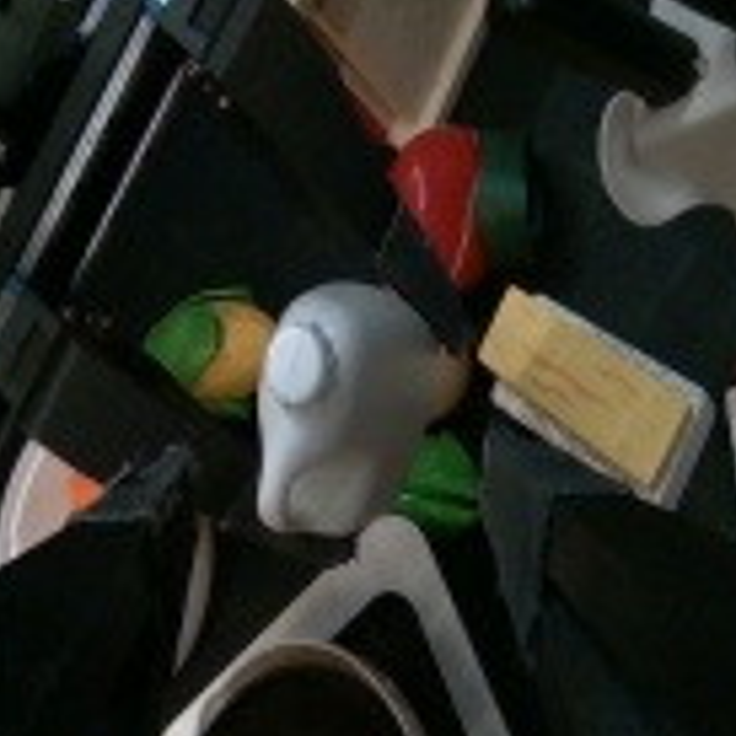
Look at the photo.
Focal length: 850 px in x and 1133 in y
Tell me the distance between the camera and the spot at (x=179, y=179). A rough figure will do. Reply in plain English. The camera is 52cm from the spot at (x=179, y=179).
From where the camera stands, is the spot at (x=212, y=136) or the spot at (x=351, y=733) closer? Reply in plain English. The closer one is the spot at (x=351, y=733).
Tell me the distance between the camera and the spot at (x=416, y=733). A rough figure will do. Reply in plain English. Around 29cm.
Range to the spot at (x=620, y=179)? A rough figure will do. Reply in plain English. It's 26cm away.
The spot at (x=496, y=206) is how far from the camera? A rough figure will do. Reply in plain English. Estimated at 35cm.
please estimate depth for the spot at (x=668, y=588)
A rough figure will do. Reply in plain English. Approximately 9cm.
